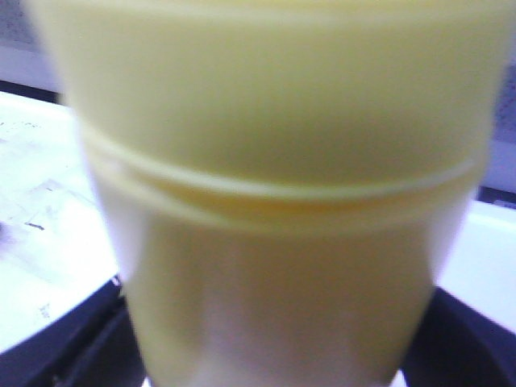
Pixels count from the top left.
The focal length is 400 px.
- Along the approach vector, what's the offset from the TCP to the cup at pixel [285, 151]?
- Approx. 4.2 cm.
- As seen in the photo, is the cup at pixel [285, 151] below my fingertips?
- No.
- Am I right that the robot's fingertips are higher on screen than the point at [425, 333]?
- Yes.
